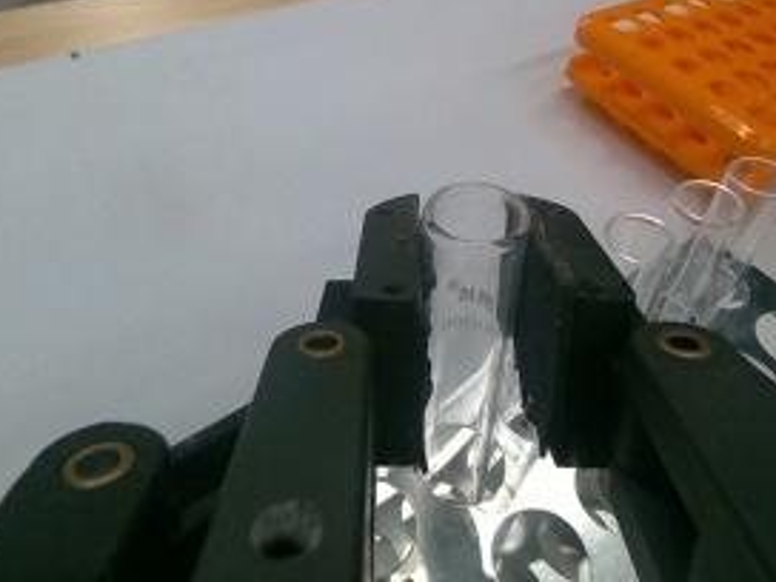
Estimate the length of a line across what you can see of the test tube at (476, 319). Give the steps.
Actual size ≈ 5.3 cm
Opposite edges: (476, 184), (476, 503)
Size in the image = 503 − 184 = 319 px
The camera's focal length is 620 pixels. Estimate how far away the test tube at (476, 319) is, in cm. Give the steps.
Distance from the camera = focal length × actual size ÷ size in the image = 620 × 5.3 ÷ 319 = 10.3 cm
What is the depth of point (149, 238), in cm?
25.7
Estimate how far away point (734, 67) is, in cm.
30.9
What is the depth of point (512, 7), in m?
0.433
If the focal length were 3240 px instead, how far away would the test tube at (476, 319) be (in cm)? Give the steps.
Distance from the camera = focal length × actual size ÷ size in the image = 3240 × 5.3 ÷ 319 = 53.8 cm
